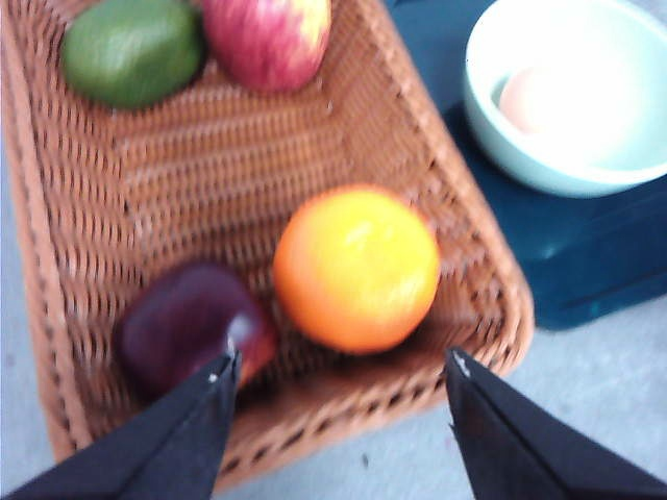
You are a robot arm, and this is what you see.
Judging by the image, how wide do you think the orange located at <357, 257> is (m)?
0.073 meters.
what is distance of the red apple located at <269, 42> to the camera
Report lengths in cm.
24.7 centimeters.
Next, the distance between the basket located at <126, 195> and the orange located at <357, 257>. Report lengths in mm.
143 millimeters.
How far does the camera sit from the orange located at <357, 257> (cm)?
19.8 centimeters.
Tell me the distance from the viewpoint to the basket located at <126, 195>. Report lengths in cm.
26.0 centimeters.
